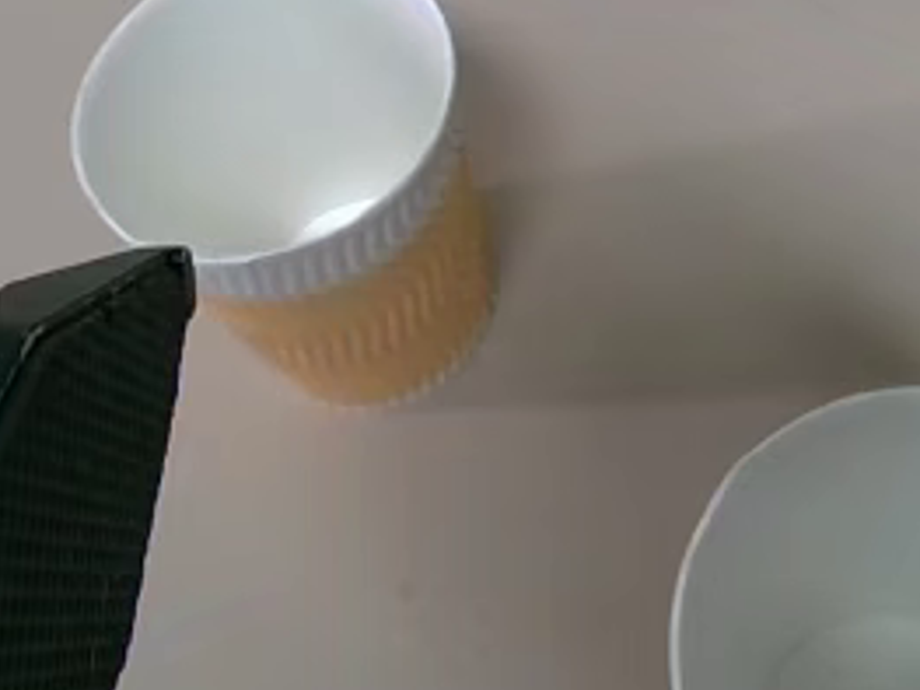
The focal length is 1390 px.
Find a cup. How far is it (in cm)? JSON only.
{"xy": [264, 113], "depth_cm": 28.9}
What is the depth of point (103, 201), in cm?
25.5
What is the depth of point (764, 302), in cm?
31.1
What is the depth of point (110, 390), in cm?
8.4
